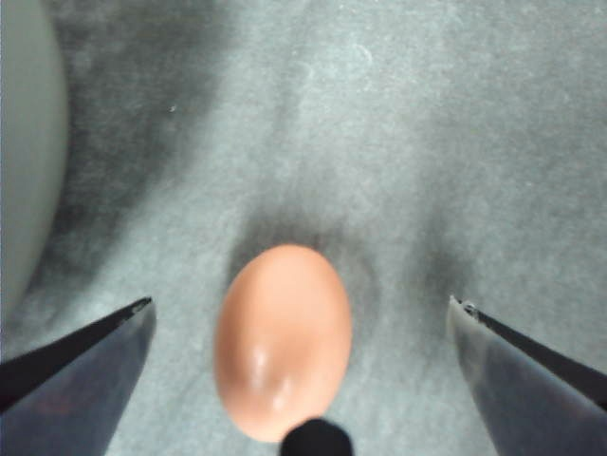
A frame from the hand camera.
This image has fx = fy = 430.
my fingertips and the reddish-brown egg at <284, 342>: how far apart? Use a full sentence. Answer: Right now, the reddish-brown egg at <284, 342> is 0.015 meters from the gripper tips.
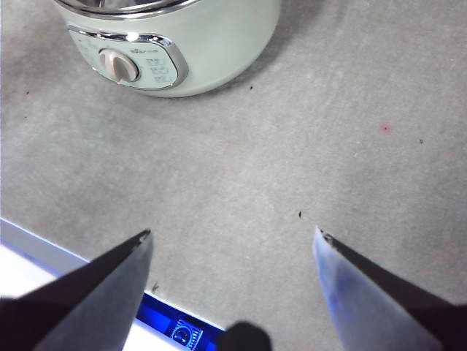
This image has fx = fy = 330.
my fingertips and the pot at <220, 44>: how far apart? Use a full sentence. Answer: Right now, the pot at <220, 44> is 0.247 meters from the gripper tips.
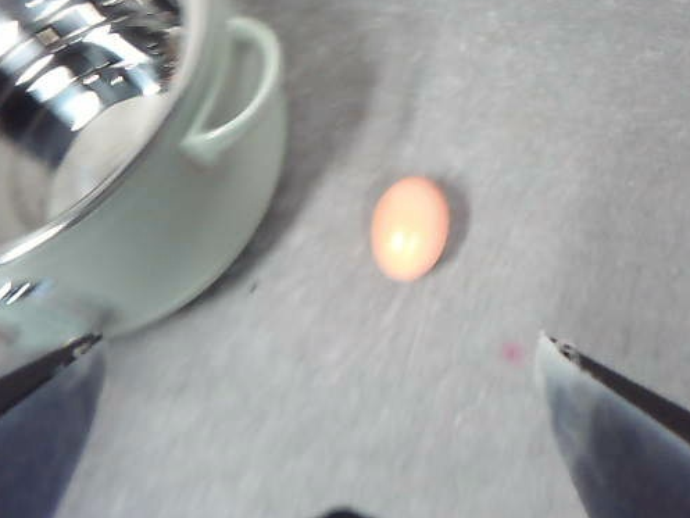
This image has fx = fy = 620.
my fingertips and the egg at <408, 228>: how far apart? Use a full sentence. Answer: Right now, the egg at <408, 228> is 0.210 meters from the gripper tips.
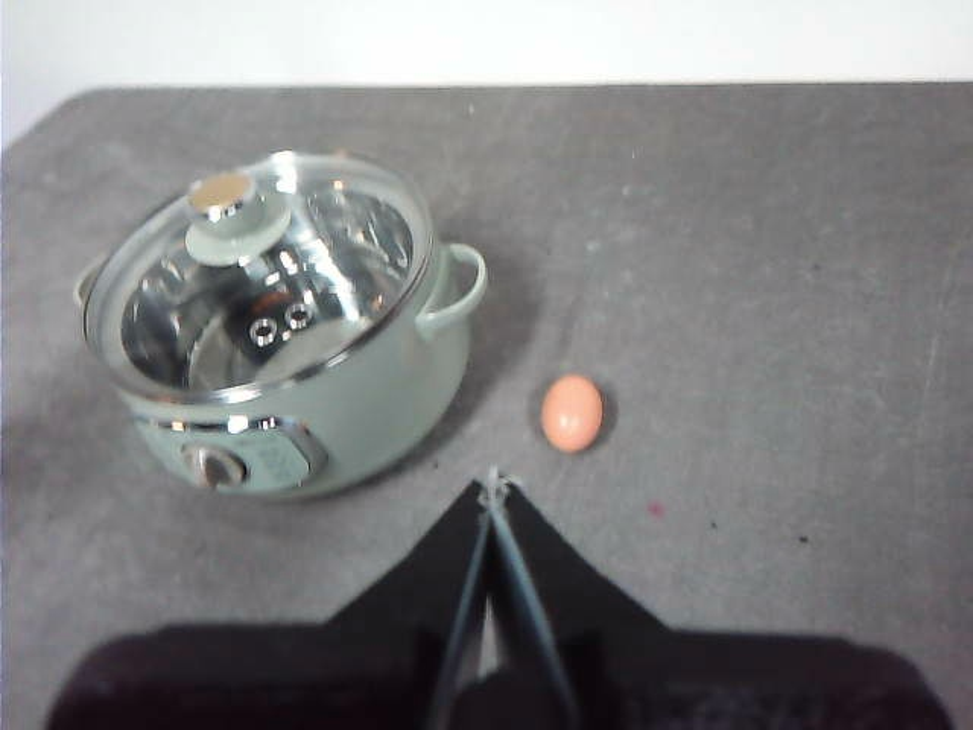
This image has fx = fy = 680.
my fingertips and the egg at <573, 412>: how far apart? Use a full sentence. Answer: Right now, the egg at <573, 412> is 0.337 meters from the gripper tips.
